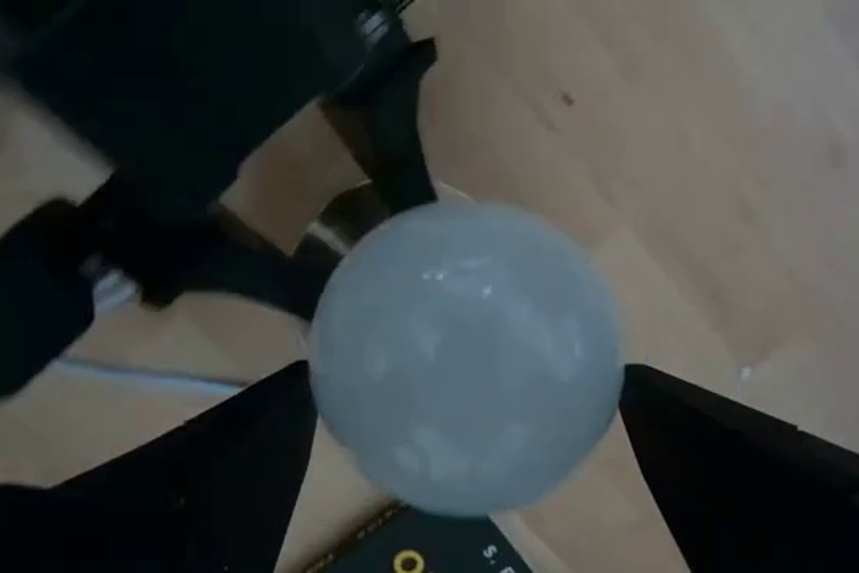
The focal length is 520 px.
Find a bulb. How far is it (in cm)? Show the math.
Pixel: (466, 366)
Endpoints: (370, 234), (564, 477)
Size in pixels = sqrt((564 - 370)^2 + (477 - 234)^2) = 311 px
Real size ≈ 6.0 cm
Depth = focal length * real size / size in pixels = 520 * 6.0 / 311 = 10.0 cm
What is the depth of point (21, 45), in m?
0.065
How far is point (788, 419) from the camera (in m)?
0.248
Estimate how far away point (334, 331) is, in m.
0.098
